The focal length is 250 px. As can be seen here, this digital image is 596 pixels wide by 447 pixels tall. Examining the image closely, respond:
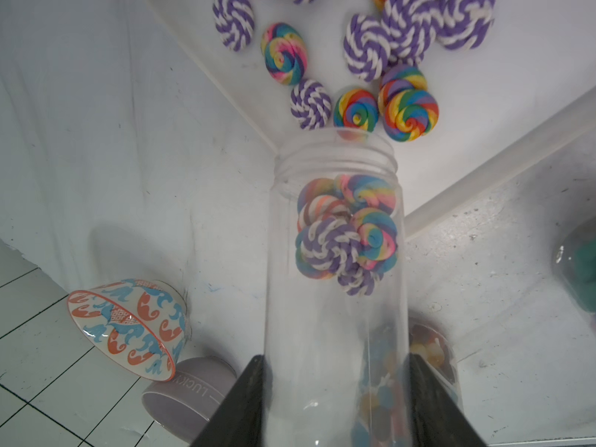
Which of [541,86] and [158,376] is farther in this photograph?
[158,376]

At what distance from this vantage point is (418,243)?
0.165 metres

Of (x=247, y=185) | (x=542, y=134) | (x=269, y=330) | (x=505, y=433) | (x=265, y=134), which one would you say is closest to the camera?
(x=269, y=330)

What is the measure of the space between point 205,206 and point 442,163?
18.3 centimetres

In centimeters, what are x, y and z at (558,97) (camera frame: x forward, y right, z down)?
(10.1, 12.2, -5.6)

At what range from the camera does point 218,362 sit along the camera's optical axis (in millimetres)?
337

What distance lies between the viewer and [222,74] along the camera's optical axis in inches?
6.29

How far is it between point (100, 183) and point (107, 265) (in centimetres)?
11.1

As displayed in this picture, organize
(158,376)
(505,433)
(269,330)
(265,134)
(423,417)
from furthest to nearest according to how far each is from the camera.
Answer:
(158,376) > (505,433) > (265,134) > (269,330) > (423,417)

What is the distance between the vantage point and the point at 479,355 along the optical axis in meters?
0.189

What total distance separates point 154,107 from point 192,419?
1.149 feet

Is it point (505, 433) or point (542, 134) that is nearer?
point (542, 134)

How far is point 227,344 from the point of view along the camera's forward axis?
32.0 centimetres

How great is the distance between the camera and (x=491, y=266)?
0.152 metres

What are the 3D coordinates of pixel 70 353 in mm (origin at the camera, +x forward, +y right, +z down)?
(425, -332, 181)

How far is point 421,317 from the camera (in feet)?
0.633

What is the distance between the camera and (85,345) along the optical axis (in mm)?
439

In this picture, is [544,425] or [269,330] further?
[544,425]

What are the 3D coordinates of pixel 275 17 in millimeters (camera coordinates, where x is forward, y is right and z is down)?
(135, -11, -101)

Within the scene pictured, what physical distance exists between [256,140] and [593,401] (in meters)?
0.322

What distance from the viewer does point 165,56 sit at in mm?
172

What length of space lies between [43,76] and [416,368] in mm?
305

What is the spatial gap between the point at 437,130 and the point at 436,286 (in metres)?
0.107
